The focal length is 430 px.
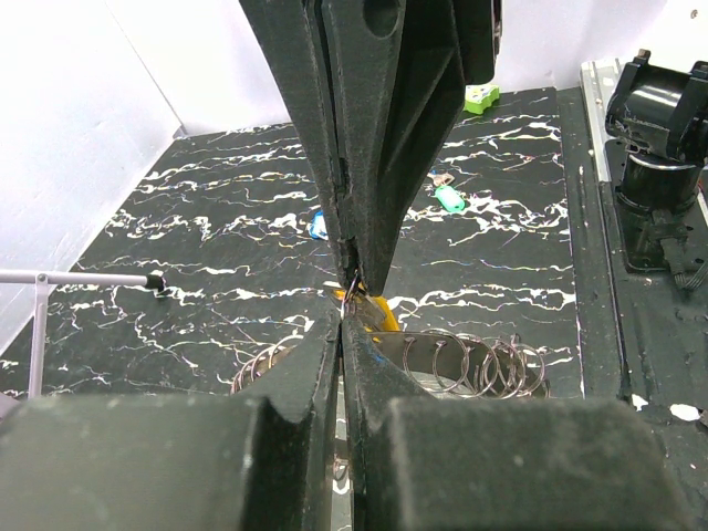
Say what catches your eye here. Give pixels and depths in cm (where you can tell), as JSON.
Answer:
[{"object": "green key", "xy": [448, 198], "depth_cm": 52.5}, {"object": "keyring", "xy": [470, 366]}, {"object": "blue key", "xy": [318, 225]}, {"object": "orange key", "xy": [378, 316]}]

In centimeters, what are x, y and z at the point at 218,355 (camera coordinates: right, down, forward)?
(-13.9, 9.4, 47.1)

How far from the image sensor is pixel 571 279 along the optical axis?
0.41 metres

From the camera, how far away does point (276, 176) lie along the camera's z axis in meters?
0.67

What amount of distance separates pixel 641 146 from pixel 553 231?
0.363 feet

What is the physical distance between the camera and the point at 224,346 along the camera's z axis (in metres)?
0.48

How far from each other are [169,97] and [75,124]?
0.712ft

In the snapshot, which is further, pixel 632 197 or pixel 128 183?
pixel 128 183

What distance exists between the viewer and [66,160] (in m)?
0.68

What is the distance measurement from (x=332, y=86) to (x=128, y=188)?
0.79m

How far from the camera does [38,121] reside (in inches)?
24.88

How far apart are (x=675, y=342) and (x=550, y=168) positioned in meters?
0.25

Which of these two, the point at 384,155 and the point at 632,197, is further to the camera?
the point at 632,197

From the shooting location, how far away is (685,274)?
1.224 feet

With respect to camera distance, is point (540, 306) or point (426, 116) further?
point (540, 306)

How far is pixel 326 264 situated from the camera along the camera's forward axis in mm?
516

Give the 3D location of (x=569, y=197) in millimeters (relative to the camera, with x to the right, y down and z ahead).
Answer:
(250, -80, 481)

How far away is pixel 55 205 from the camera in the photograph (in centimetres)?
65.9
